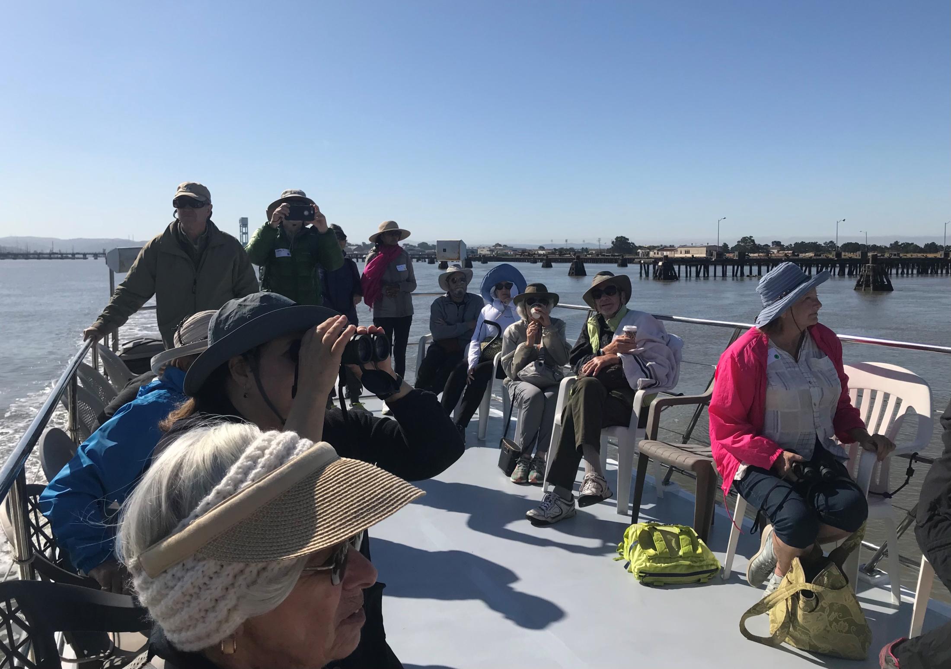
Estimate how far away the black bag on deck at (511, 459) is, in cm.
394.5
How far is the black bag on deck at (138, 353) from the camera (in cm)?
434.8
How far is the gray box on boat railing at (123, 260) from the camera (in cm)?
460.5
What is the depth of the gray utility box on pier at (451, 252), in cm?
628.1
